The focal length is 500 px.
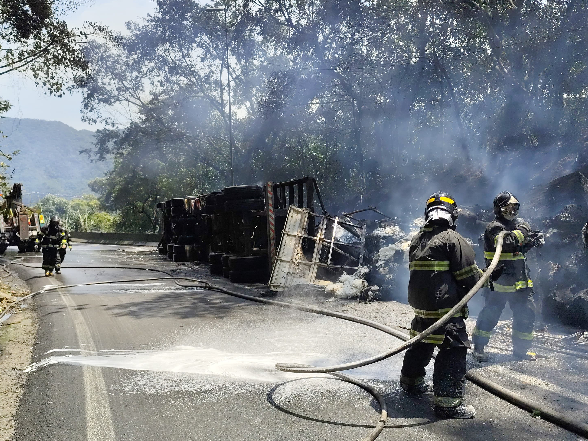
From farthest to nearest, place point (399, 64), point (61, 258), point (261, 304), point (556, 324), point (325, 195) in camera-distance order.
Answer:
point (325, 195) → point (399, 64) → point (61, 258) → point (261, 304) → point (556, 324)

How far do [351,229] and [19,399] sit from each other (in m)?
8.36

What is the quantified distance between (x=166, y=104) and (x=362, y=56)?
1514 centimetres

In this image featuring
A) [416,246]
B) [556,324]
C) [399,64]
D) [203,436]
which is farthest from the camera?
[399,64]

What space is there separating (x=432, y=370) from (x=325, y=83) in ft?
80.4

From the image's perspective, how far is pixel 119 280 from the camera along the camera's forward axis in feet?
42.8

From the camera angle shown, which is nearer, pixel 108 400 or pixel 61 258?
pixel 108 400

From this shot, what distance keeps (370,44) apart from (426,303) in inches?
922

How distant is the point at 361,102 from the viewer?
27.3 metres

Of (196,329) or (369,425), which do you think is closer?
(369,425)

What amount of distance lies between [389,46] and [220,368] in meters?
23.3

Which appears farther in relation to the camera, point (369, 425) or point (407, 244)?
point (407, 244)

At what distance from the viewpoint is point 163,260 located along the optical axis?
2006 cm

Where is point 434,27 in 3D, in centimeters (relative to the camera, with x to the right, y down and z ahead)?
(660, -908, 2338)

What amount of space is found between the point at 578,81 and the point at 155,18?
2555 cm

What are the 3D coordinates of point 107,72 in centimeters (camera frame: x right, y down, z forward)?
(-1258, -1003, 3486)

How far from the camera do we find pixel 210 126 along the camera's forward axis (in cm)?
3647

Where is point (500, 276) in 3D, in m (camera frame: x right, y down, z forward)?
(2.19, 0.60, 5.24)

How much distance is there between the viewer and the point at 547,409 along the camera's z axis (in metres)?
3.67

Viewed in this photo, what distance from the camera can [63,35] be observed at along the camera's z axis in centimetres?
1624

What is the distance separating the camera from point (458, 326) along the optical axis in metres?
3.86

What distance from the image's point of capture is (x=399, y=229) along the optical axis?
435 inches

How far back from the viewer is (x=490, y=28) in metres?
21.2
